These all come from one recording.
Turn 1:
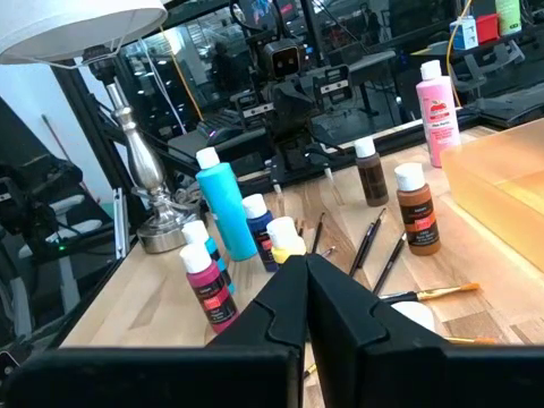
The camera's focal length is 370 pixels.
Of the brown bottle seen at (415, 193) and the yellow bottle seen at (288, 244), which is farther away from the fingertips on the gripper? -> brown bottle
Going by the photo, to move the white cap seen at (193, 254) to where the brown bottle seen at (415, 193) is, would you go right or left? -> right
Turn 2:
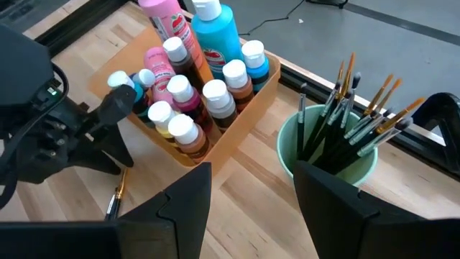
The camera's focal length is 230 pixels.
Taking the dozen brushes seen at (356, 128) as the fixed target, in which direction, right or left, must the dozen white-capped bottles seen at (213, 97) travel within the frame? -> right
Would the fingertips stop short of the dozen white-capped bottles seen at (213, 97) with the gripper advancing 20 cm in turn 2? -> No.
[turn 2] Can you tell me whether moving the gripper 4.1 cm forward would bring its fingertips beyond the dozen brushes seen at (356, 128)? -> No.
